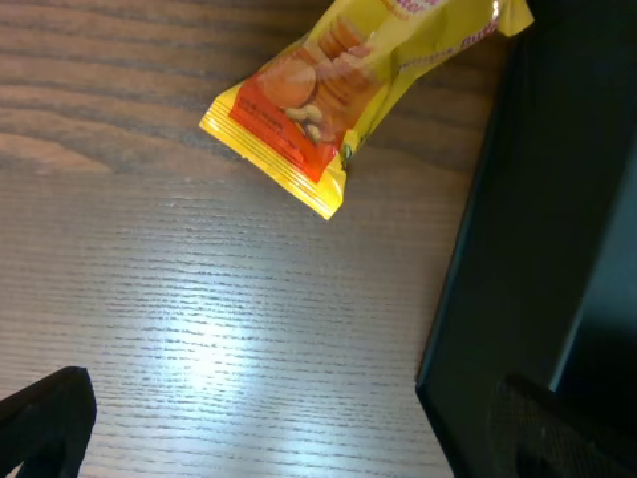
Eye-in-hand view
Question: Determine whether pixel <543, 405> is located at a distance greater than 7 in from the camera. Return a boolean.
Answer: False

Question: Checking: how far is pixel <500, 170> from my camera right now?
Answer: 6.9 in.

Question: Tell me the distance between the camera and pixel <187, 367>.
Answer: 8.1 in.

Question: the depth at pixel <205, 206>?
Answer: 7.4 in.

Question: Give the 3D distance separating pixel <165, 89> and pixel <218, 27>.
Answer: 1.3 in.

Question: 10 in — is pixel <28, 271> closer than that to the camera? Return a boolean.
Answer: True

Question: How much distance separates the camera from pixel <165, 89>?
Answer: 7.0 in.

